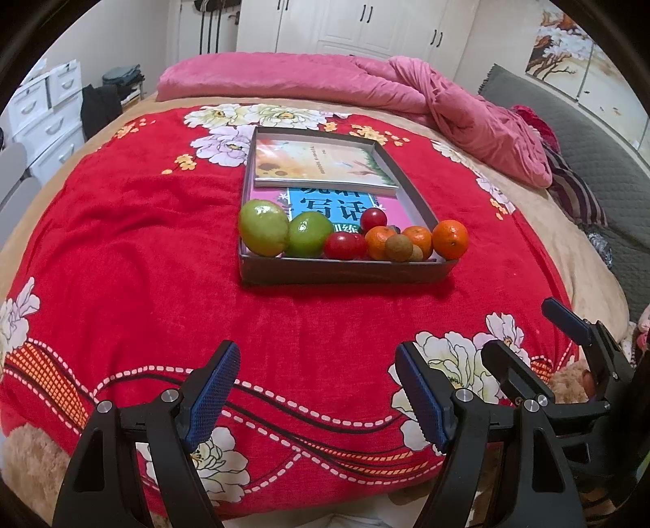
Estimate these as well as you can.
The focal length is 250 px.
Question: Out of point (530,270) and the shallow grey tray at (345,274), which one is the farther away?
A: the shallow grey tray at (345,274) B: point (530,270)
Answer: B

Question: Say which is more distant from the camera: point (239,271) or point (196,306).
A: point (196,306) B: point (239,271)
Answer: B

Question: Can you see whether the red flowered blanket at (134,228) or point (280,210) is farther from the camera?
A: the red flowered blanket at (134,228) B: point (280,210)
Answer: A

